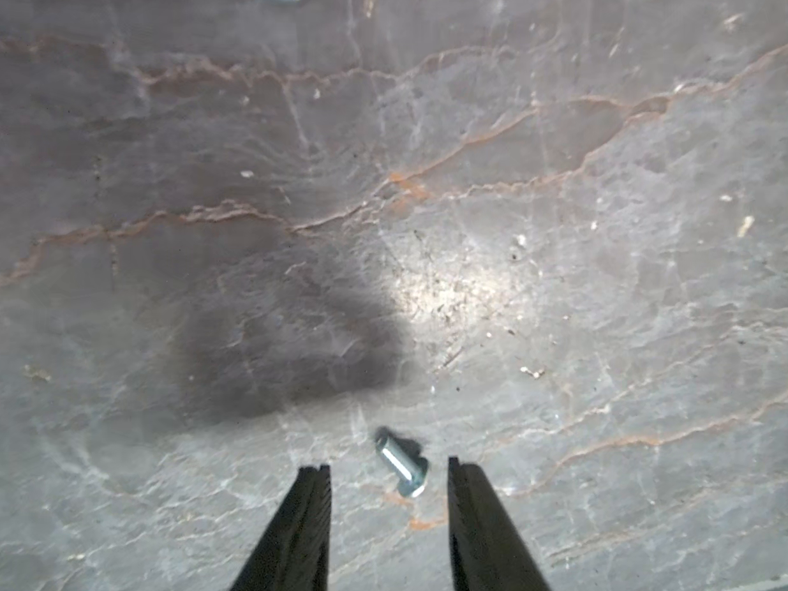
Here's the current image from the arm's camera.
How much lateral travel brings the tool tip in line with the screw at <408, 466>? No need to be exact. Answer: Looks like 8 mm right.
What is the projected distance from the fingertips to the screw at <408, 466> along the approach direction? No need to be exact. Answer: Estimated 21 mm.
